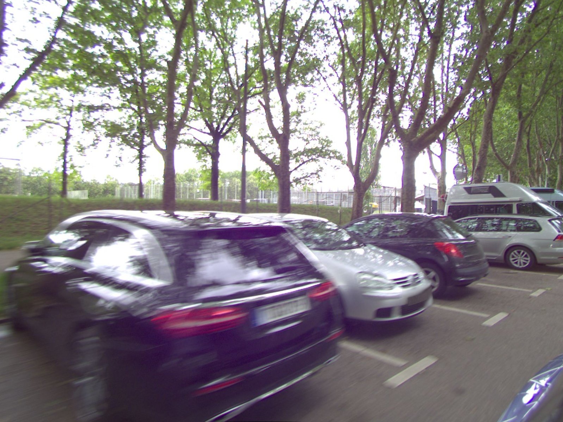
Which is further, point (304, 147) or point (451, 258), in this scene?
point (304, 147)

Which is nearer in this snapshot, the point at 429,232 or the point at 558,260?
the point at 429,232

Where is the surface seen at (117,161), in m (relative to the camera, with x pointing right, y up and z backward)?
(-12.76, 3.68, -26.35)

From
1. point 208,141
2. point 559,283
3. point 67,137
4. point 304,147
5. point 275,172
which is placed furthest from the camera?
point 304,147

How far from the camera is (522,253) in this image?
9549 millimetres

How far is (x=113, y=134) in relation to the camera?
867 inches

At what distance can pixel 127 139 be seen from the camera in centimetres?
2273

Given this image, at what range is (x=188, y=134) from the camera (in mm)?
31857

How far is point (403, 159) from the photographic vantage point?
13954mm

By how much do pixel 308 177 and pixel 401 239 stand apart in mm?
28546

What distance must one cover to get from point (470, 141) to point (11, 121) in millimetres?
45840

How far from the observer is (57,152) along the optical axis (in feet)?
75.3

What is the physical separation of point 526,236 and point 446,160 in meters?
25.7

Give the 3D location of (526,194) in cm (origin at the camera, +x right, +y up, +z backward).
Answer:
(928, 59, -1385)

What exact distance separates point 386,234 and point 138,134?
19073 mm

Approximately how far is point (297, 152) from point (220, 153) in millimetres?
9243

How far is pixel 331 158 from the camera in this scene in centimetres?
3682

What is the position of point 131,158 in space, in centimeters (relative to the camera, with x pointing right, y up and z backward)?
(-1177, 402, -2674)

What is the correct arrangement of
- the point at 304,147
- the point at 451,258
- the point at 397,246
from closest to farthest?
1. the point at 451,258
2. the point at 397,246
3. the point at 304,147

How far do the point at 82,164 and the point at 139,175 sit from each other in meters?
7.85

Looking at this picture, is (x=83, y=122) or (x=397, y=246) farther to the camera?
(x=83, y=122)

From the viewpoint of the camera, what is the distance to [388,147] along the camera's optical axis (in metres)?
36.4

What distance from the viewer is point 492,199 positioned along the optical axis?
14543 millimetres
